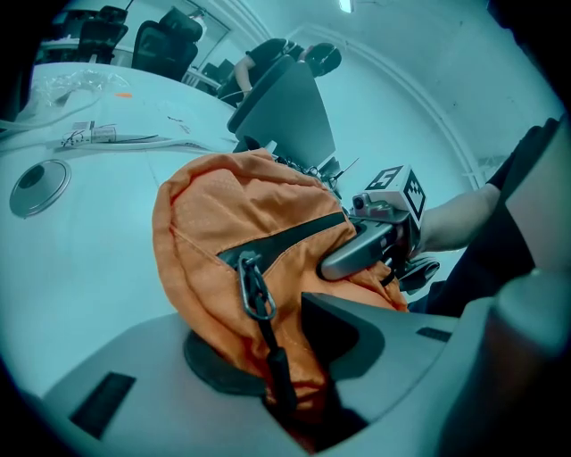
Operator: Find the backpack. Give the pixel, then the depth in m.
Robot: [223, 214], 0.095 m
